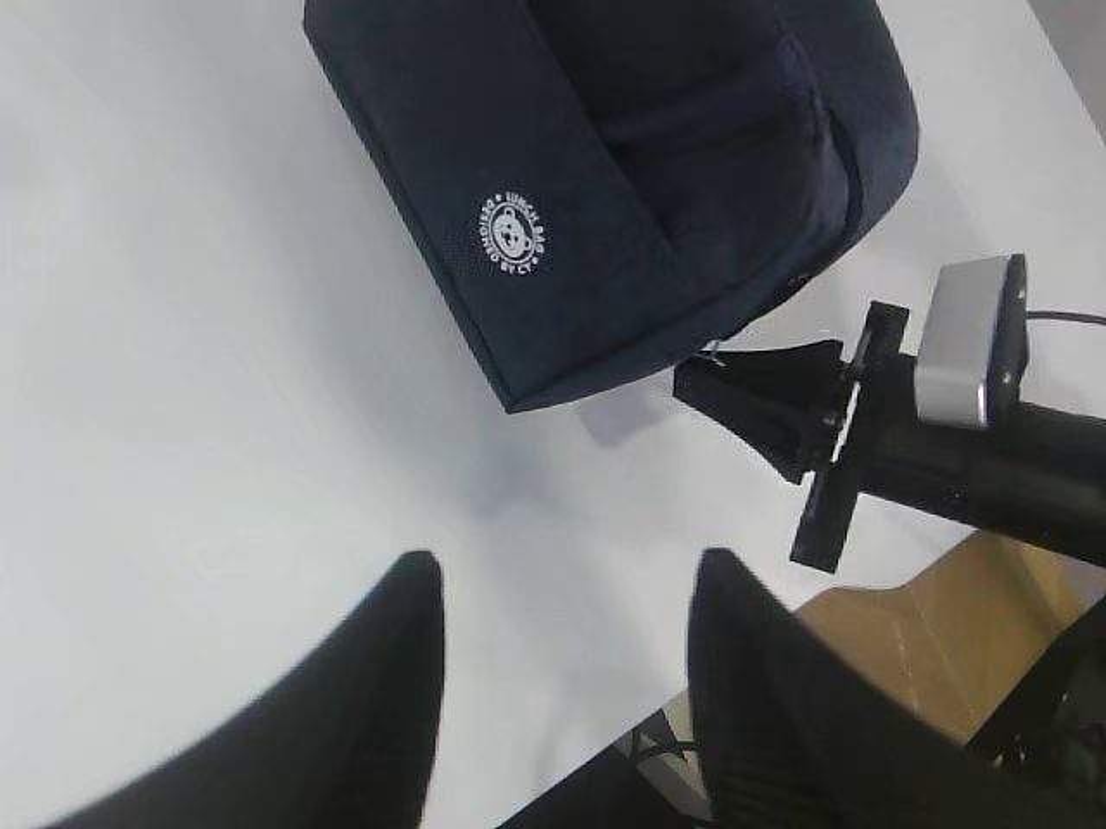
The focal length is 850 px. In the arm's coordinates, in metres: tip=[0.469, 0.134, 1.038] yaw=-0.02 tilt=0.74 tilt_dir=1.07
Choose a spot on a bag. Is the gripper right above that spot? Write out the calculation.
Bag: at (619, 177)
Where the gripper would land: (307, 627)
Gap right in the image: about 0.089 m
Gap up in the image: about 0.173 m
Image right, in the arm's axes = (cos(yaw), sin(yaw)) = (cos(-0.02), sin(-0.02)) = (1.000, -0.020)
Image up, in the arm's axes = (-sin(yaw), cos(yaw)) = (0.020, 1.000)
Move = gap right * image right + gap up * image up = 0.089 * (1.000, -0.020) + 0.173 * (0.020, 1.000) = (0.092, 0.171) m
Target = tip + move = (0.469, 0.134) + (0.092, 0.171) = (0.561, 0.305) m
Length of the move = sqrt(0.092^2 + 0.171^2) = 0.194 m
Lined up (within 0.02 m)? 0.194 >= 0.02, so no
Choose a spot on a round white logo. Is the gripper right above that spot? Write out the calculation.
Round white logo: at (512, 234)
Where the gripper would land: (307, 627)
Gap right in the image: about 0.066 m
Gap up in the image: about 0.170 m
Image right, in the arm's axes = (cos(yaw), sin(yaw)) = (cos(-0.02), sin(-0.02)) = (1.000, -0.020)
Image up, in the arm's axes = (-sin(yaw), cos(yaw)) = (0.020, 1.000)
Move = gap right * image right + gap up * image up = 0.066 * (1.000, -0.020) + 0.170 * (0.020, 1.000) = (0.069, 0.169) m
Target = tip + move = (0.469, 0.134) + (0.069, 0.169) = (0.538, 0.303) m
Length of the move = sqrt(0.069^2 + 0.169^2) = 0.183 m
Lined up (within 0.02 m)? 0.183 >= 0.02, so no
